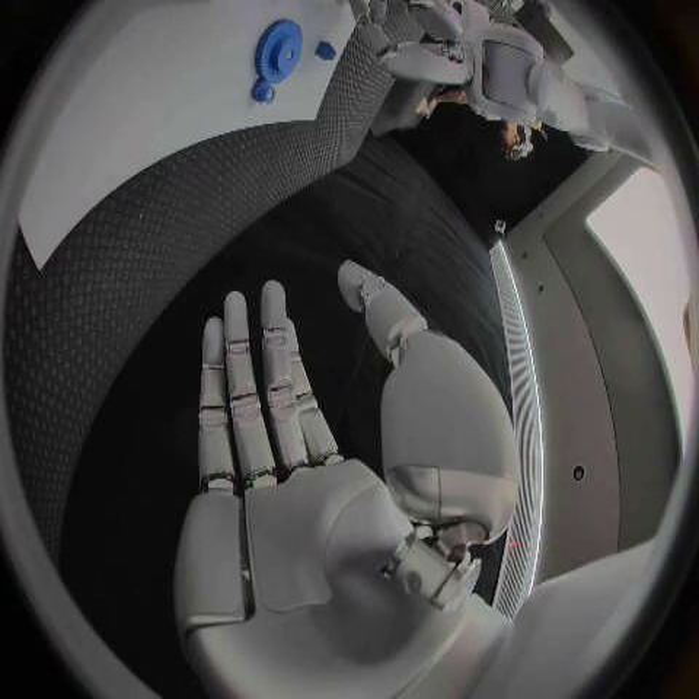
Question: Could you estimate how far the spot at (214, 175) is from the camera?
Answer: about 16.4 cm

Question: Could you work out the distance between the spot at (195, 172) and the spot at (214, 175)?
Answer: about 3.1 cm

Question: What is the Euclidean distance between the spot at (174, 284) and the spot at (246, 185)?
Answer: about 15.3 cm

